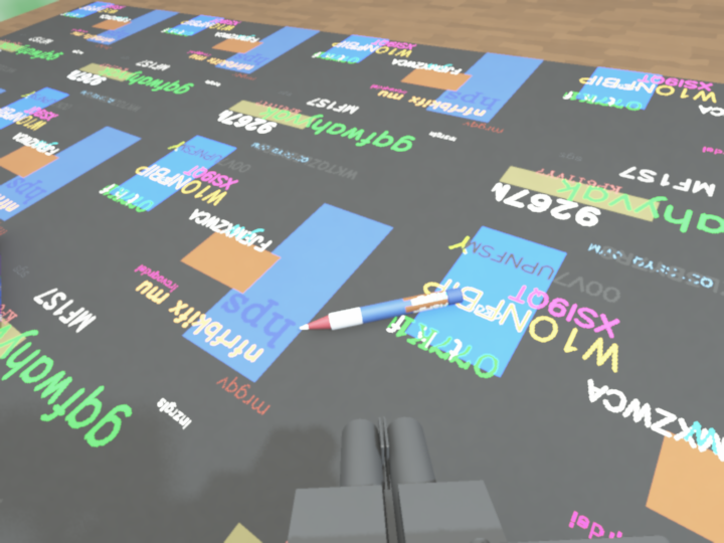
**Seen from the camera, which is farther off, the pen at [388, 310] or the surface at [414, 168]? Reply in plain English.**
From the camera's viewpoint, the farther of the pen at [388, 310] and the surface at [414, 168] is the surface at [414, 168].

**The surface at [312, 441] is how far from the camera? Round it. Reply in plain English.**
The depth at the surface at [312, 441] is 24 centimetres.

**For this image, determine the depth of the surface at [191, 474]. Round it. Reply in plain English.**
The surface at [191, 474] lies at roughly 23 centimetres from the camera.

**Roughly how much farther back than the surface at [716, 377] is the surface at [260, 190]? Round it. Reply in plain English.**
From the camera, the surface at [260, 190] is more distant than the surface at [716, 377] by 16 centimetres.

